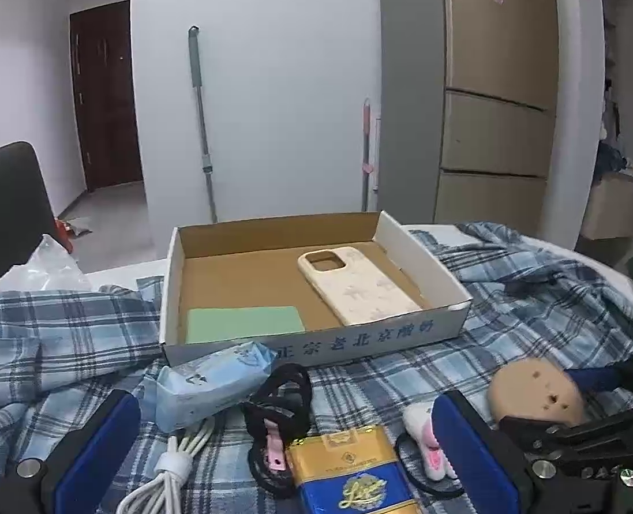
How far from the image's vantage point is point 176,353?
211 millimetres

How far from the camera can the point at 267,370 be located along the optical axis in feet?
0.67

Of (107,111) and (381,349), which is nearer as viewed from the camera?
(381,349)

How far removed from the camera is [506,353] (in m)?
0.26

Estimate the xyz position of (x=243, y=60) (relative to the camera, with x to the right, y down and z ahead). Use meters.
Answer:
(-0.248, -0.725, 1.139)

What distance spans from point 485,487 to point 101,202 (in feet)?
12.15

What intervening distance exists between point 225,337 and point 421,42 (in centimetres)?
111.3

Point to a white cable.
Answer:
(163,495)

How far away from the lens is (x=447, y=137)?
0.96 m

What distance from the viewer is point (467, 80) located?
881 mm

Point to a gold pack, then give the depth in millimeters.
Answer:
(358,501), 138 millimeters

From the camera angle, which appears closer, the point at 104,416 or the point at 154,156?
the point at 104,416

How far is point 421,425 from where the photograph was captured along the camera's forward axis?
7.15 inches

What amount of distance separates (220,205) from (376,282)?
1123 mm

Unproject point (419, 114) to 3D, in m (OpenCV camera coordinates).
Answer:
(0.346, -0.477, 1.084)

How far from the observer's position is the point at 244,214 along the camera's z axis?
1397 mm

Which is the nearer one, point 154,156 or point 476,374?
point 476,374

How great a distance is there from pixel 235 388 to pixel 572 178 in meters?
1.68

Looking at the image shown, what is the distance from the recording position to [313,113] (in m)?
1.30
